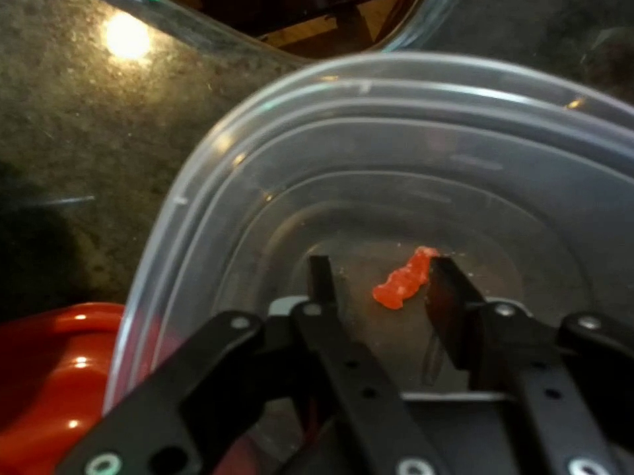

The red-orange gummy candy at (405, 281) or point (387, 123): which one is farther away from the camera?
red-orange gummy candy at (405, 281)
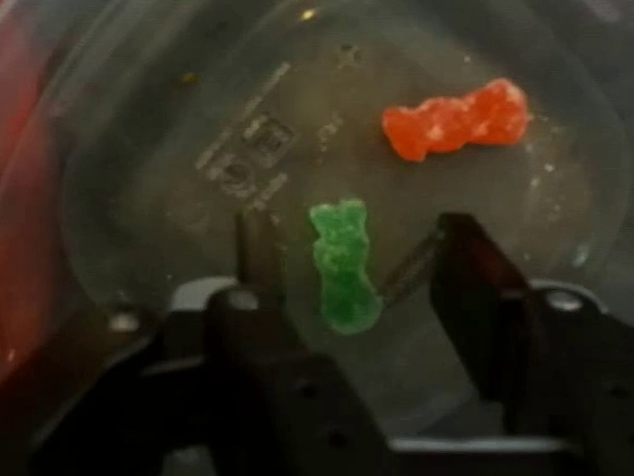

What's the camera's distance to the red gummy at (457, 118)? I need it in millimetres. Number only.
171
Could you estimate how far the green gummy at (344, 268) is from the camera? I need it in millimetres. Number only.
183
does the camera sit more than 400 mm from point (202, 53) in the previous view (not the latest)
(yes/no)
no
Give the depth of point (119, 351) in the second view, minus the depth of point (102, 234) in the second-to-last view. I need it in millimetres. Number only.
-75
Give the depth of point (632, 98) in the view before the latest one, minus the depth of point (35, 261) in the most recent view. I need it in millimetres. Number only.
39
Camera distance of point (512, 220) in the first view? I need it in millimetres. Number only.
169
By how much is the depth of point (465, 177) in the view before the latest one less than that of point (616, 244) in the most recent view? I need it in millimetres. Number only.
40
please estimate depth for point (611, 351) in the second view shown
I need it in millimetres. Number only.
116
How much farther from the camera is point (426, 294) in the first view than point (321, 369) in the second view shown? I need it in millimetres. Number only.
91
